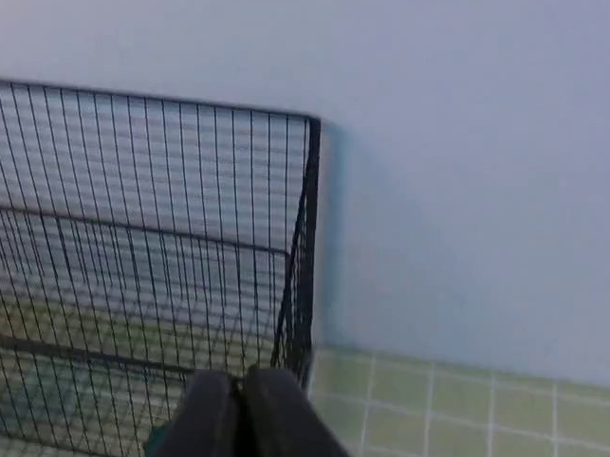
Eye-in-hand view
Operator: Where along the depth axis is the rack @ (80, 252), counting from the camera, in mm?
Robot: 730
Operator: Distance from camera: which is greater, the spot at pixel (221, 423) or the spot at pixel (580, 339)?
Robot: spot at pixel (580, 339)
Operator: what depth is the spot at pixel (571, 64) at
Give it in mm.
Robot: 529
Operator: What's the camera's distance to the spot at pixel (278, 451), in mm?
Robot: 91
Operator: Give me the range from the camera to the spot at pixel (426, 448). Give it in mm.
Robot: 676
